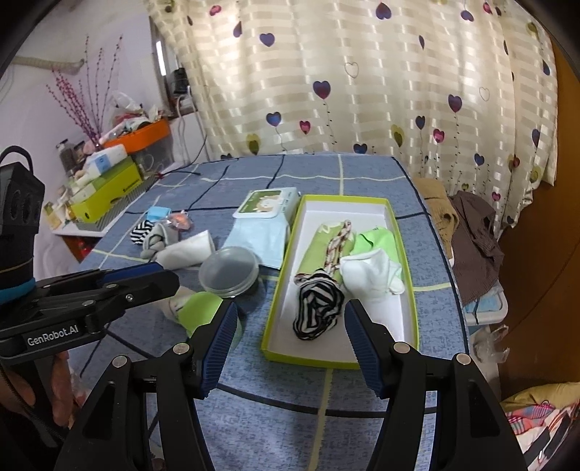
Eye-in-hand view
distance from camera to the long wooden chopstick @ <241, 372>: not in the image
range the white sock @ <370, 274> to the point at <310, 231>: 153 mm
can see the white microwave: no
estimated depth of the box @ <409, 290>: 227 mm
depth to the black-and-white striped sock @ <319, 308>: 228 mm
